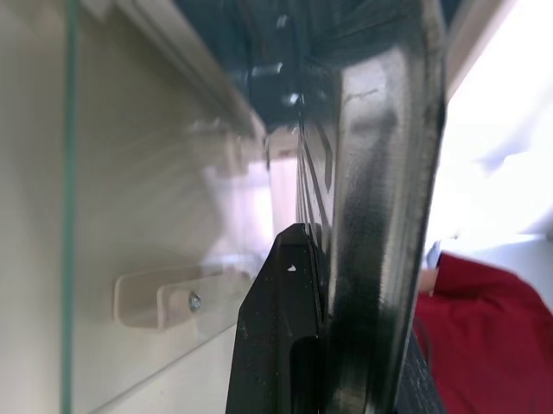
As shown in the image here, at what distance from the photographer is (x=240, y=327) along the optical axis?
6.1cm

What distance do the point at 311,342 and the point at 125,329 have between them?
0.121 metres

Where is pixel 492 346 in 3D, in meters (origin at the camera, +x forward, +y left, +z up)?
(0.854, -0.553, -0.354)

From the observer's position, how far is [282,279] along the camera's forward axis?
0.219 ft

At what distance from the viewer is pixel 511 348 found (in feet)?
2.753

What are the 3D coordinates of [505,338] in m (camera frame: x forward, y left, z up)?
(0.853, -0.585, -0.334)

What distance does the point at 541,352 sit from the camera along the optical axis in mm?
826

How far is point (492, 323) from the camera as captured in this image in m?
0.879

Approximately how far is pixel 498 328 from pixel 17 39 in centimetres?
107.3

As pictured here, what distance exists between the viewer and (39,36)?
0.117m

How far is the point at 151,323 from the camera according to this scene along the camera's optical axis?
0.164 m

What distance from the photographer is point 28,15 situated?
11.5cm

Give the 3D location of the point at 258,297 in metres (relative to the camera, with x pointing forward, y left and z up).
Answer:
(0.065, 0.004, -0.017)

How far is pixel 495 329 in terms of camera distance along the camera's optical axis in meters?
0.870
